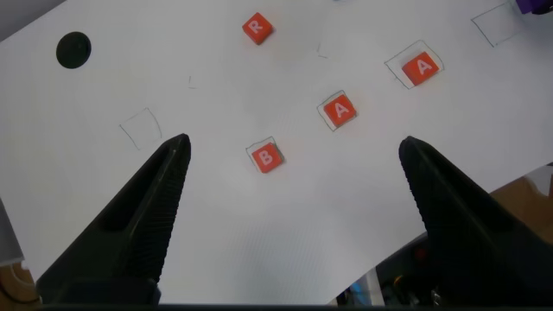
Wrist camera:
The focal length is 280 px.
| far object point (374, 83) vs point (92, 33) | point (92, 33) |
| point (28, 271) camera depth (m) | 1.191 |
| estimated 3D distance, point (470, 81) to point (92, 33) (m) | 0.543 |
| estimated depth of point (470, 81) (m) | 0.352 |
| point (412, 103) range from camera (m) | 0.358 |
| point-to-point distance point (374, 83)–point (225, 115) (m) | 0.203 |
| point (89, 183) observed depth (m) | 0.401 |
